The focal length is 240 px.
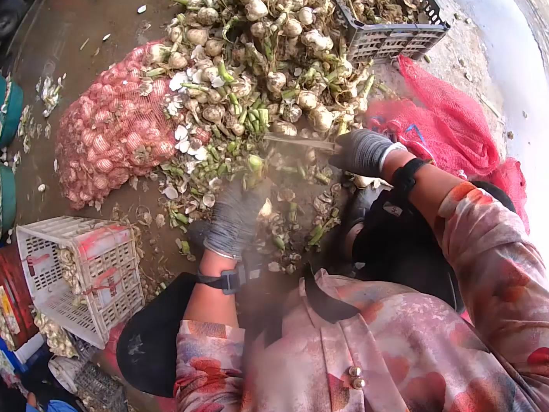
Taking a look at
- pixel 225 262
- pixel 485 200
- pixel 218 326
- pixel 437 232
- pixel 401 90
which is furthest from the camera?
pixel 401 90

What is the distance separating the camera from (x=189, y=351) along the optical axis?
263 mm

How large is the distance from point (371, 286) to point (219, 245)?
0.729 ft

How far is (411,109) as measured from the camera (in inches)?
20.74

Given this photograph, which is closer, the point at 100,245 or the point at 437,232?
the point at 437,232

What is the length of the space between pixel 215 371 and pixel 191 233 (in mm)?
465

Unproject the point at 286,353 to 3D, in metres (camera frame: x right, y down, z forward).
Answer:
(0.010, 0.148, 0.208)

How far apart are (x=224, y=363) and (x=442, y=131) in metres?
0.777

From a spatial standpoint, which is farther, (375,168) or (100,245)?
(100,245)

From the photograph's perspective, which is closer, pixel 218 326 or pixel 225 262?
pixel 218 326

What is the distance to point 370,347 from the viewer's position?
17.9 centimetres

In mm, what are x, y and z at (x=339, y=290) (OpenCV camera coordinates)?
(89, 116, 306)

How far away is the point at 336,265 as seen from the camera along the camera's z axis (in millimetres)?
640

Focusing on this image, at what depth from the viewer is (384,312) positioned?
0.209 m

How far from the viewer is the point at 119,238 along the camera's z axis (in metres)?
0.644

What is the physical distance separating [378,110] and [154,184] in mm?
701

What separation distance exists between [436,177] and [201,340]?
38.6cm

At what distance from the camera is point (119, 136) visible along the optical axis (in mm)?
515

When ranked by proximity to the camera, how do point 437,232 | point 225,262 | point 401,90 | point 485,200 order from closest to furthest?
1. point 485,200
2. point 437,232
3. point 225,262
4. point 401,90

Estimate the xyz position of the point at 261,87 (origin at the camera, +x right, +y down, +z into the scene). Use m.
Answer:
(-0.038, -0.305, 0.563)

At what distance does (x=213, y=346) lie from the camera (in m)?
0.272

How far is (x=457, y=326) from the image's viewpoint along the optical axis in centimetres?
14.9

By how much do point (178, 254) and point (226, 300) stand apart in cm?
45.7
